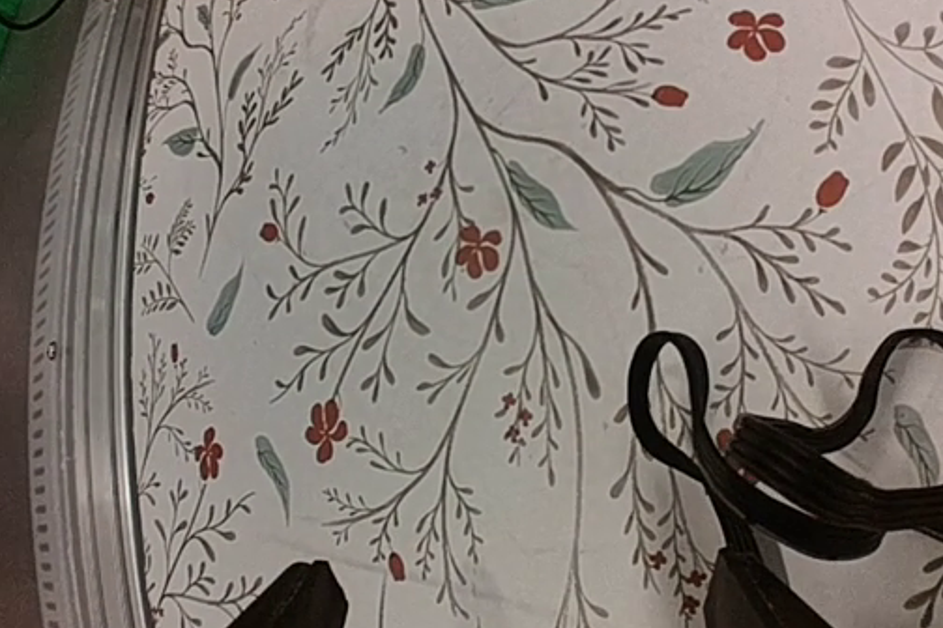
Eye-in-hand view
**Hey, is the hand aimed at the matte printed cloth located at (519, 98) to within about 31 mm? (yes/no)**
no

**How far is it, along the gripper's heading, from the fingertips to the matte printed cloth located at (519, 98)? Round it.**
~12 cm

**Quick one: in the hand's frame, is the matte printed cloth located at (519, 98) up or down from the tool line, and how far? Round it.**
up: 5 cm

